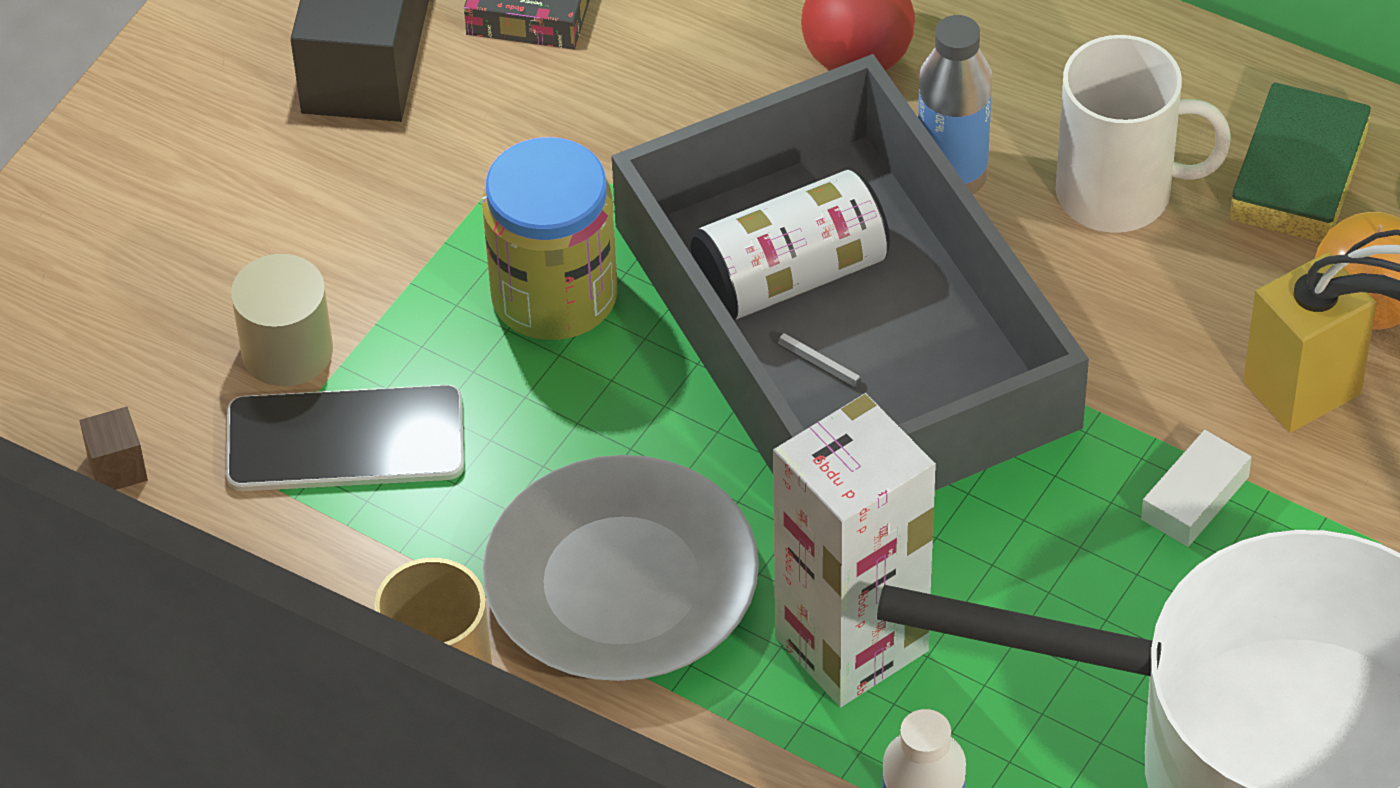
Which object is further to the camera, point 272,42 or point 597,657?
point 272,42

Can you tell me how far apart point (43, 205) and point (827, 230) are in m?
0.554

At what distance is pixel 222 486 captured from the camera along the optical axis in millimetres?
2805

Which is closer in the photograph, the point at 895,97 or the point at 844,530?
the point at 844,530

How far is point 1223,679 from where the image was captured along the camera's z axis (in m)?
2.691

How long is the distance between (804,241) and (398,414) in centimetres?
29.5

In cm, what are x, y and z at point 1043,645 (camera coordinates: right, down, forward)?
(20.8, 15.2, 256.9)

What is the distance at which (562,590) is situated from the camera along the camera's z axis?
108.00 inches

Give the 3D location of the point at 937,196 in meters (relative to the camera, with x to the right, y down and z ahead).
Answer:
(0.161, -0.134, 2.884)

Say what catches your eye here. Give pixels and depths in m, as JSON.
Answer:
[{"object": "plate", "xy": [620, 567], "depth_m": 2.753}, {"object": "bottle", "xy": [958, 98], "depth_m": 2.861}]

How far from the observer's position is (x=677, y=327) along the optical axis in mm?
2879

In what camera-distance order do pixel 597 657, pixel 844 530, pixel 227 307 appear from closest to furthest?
pixel 844 530
pixel 597 657
pixel 227 307

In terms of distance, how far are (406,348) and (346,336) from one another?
43 millimetres

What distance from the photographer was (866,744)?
2671 millimetres

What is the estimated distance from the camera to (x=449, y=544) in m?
2.772

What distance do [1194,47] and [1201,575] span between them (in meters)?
0.546

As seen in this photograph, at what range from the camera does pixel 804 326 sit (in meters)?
2.873

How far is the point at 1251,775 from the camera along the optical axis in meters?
2.647
